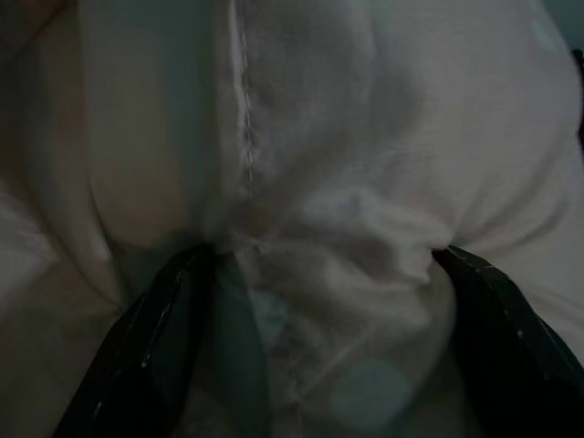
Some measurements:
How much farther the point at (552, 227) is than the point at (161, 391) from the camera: 1.6 in.
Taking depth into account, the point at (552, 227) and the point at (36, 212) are 5.8 in apart.
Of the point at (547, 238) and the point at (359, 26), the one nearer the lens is the point at (359, 26).
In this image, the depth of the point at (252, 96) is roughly 3.0 in.
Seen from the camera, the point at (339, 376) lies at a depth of 3.2 in.
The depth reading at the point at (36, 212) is 3.8 in.
